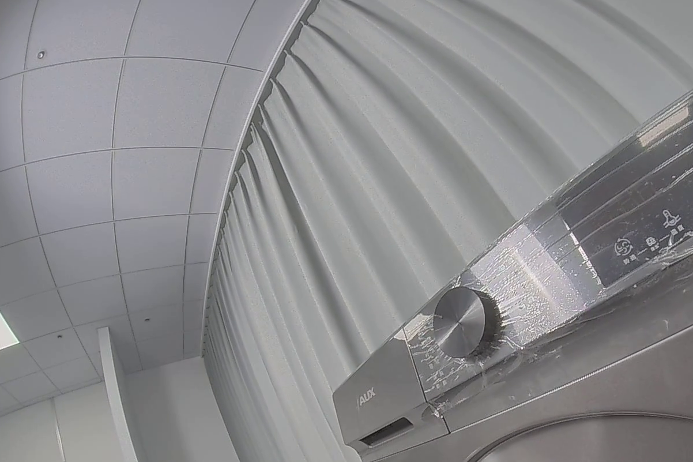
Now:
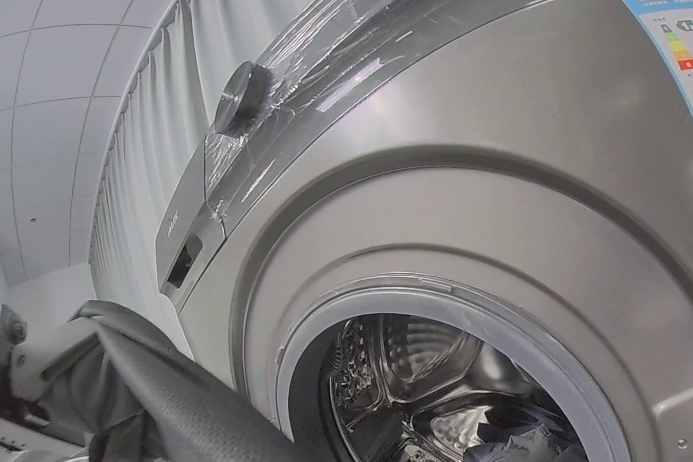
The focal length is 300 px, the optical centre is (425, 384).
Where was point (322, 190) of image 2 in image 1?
[565, 422]
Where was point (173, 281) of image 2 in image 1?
[366, 441]
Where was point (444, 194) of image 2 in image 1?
[672, 441]
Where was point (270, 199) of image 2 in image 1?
[508, 418]
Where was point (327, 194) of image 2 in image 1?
[568, 424]
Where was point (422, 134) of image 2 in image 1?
[661, 402]
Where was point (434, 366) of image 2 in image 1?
out of view
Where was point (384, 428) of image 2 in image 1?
out of view
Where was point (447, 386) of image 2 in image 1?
out of view
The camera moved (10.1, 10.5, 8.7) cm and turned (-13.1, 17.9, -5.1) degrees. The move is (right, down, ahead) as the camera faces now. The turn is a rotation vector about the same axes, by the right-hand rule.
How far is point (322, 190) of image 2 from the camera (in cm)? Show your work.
Same point in image 1: (565, 422)
Lens distortion: too large to triangulate
Depth ~ 16.4 cm
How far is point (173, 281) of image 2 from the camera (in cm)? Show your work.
Same point in image 1: (366, 441)
Lens distortion: too large to triangulate
Depth ~ 29.5 cm
